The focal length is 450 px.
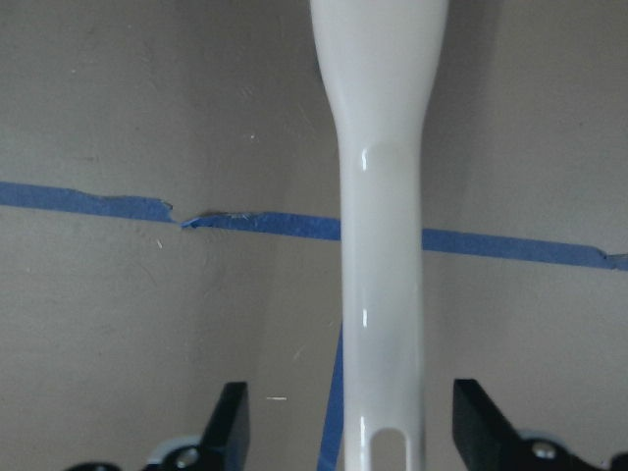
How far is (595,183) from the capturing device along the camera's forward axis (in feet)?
0.628

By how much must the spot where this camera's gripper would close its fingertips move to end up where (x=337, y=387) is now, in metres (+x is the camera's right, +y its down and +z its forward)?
(-0.002, 0.015, 0.060)

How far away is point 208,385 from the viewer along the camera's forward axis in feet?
0.715

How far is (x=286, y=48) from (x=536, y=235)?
0.132 meters

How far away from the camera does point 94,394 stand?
8.58 inches

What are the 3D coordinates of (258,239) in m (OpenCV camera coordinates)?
(-0.026, 0.003, 0.195)

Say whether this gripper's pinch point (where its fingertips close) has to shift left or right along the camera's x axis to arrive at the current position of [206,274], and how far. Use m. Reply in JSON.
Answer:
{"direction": "left", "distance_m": 0.061}

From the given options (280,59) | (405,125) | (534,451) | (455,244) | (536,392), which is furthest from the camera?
(536,392)

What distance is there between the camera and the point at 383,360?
133mm

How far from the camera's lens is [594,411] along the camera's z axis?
0.232m

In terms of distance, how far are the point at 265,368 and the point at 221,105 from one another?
12.1 cm

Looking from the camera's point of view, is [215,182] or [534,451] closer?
[534,451]

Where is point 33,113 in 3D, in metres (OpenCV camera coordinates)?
(-0.111, -0.046, 0.175)

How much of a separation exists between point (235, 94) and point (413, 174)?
82 millimetres

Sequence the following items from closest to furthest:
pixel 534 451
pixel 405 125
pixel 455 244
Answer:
pixel 534 451, pixel 405 125, pixel 455 244

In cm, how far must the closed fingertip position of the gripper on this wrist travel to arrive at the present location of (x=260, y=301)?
6.5

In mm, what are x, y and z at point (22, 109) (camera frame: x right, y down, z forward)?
(-115, -48, 174)

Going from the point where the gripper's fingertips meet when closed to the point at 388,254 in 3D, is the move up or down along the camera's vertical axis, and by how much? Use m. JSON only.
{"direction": "up", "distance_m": 0.054}

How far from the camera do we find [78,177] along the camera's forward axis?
0.601 feet

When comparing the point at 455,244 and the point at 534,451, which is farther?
the point at 455,244

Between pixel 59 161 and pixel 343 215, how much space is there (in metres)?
0.123

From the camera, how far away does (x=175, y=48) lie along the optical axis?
169 millimetres

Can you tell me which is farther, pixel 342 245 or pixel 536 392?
pixel 536 392

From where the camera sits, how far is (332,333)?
0.690 ft

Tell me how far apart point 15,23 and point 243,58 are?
0.084m

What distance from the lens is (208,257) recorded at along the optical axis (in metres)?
0.196

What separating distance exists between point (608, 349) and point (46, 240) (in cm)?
26.3
